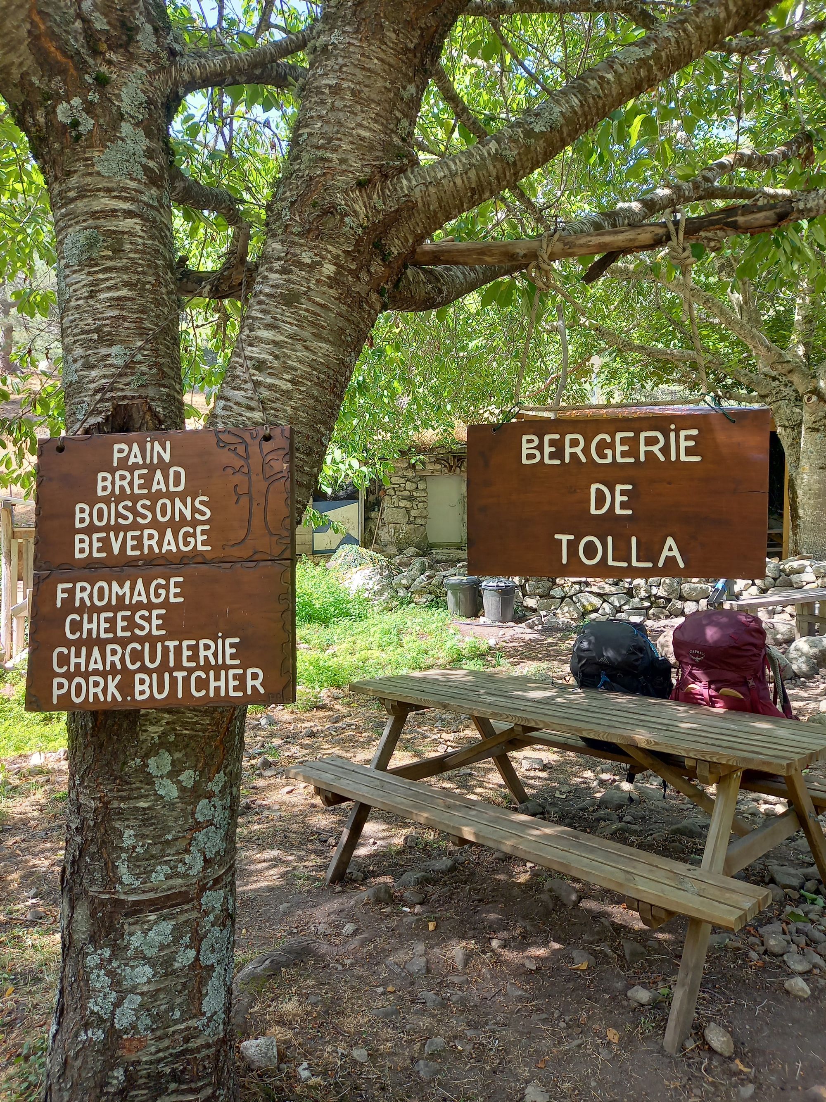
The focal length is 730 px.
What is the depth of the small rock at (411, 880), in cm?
334.2
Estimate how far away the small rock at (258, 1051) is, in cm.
217.2
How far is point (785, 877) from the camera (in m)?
3.246
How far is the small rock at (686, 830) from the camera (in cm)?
372.1
